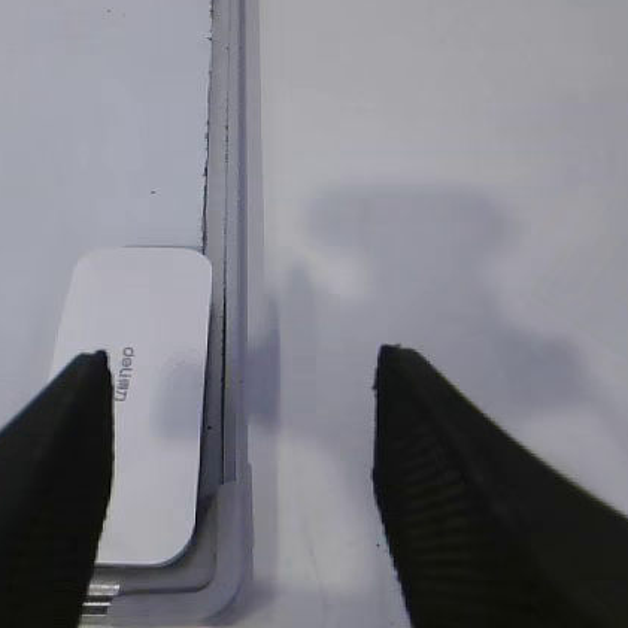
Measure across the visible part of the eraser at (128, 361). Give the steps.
Real span ≈ 13.1 cm
Edge pixels: (114, 566), (137, 247)
Span in the image = √((137 − 114)² + (566 − 247)²) = 320 px
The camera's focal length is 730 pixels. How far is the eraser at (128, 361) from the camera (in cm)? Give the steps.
Depth = focal length × real span / span in the image = 730 × 13.1 / 320 = 29.9 cm
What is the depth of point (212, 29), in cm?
45.7
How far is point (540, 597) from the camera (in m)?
0.061
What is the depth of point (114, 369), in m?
0.284
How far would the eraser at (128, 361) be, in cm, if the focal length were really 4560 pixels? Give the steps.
Depth = focal length × real span / span in the image = 4560 × 13.1 / 320 = 186.7 cm
